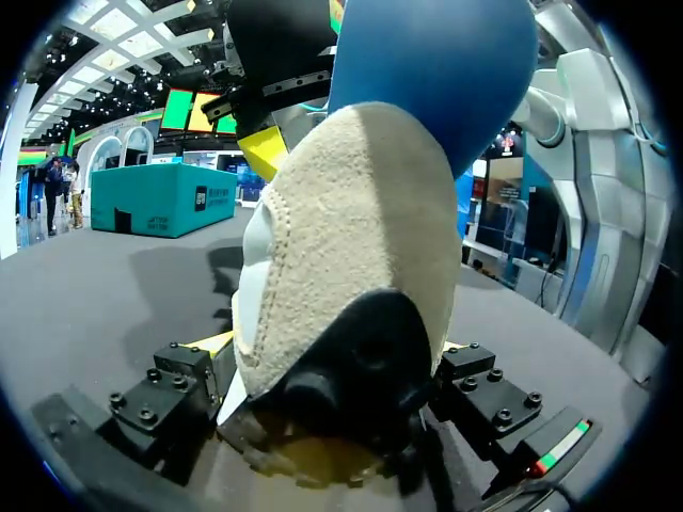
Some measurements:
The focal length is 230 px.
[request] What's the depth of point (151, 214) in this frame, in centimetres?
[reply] 32.3 centimetres
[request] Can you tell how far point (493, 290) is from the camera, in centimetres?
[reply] 29.8 centimetres
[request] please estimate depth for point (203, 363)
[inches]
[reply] 2.6 inches
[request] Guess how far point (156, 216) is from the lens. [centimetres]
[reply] 32.6 centimetres
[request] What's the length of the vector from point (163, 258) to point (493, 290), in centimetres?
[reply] 49.9 centimetres
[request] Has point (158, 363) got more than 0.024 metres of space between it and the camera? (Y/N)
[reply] Y
